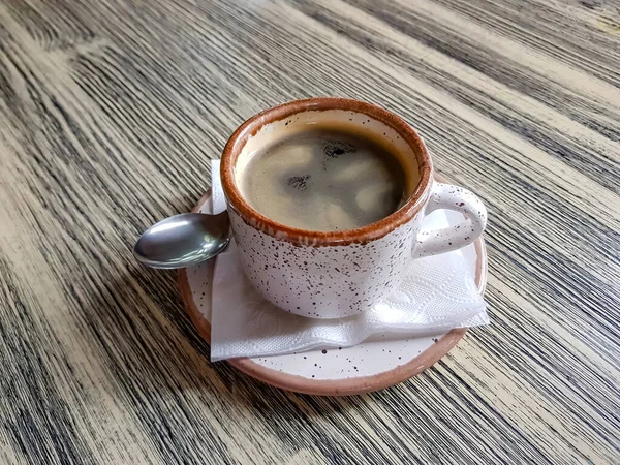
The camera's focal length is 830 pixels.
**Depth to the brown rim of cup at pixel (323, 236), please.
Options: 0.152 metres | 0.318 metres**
0.318 metres

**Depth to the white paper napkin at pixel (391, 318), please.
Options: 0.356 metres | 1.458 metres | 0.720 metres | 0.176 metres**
0.356 metres

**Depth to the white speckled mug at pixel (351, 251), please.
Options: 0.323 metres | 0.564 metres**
0.323 metres

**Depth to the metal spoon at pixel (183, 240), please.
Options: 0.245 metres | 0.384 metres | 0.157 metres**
0.384 metres

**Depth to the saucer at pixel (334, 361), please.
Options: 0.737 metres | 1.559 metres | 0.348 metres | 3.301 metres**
0.348 metres

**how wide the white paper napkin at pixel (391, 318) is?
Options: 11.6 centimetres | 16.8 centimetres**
11.6 centimetres

